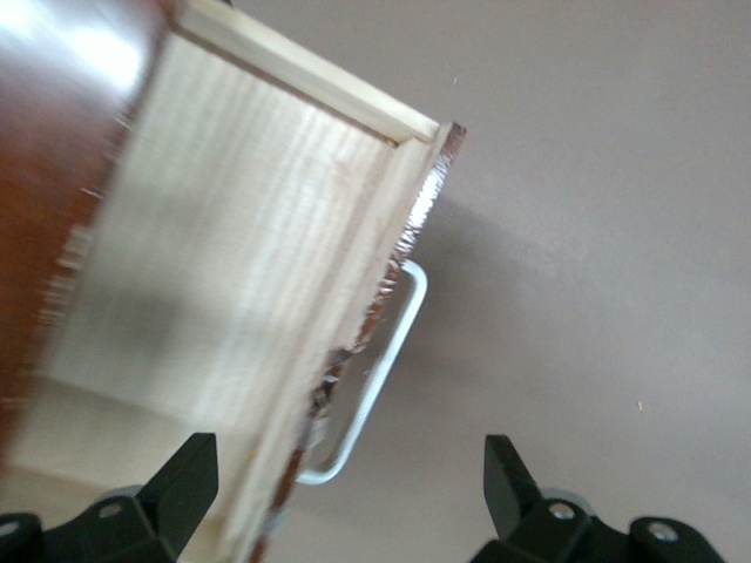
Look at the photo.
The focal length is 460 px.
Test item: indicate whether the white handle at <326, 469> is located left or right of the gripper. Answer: left
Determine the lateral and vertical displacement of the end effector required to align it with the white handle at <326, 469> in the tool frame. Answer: left by 27 millimeters and down by 81 millimeters
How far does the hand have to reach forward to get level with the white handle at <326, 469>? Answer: 150 millimeters
